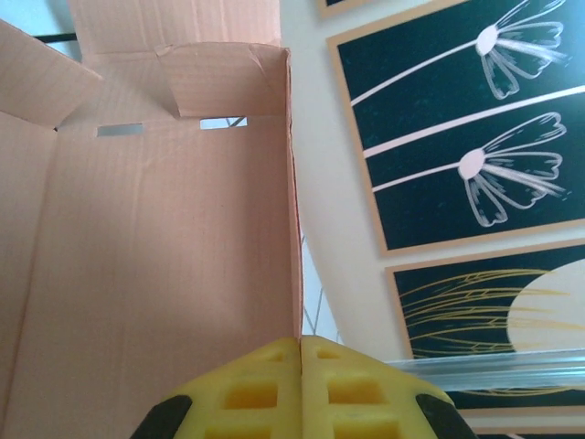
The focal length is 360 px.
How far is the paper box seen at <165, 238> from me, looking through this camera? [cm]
approx. 13 centimetres

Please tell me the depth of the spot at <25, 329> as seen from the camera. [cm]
approx. 12 centimetres

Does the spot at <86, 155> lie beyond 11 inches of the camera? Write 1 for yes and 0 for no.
0

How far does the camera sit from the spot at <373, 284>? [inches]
approx. 24 inches

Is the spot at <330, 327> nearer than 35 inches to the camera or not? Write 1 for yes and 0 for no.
1

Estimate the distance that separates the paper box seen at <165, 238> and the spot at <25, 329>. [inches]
approx. 2 inches

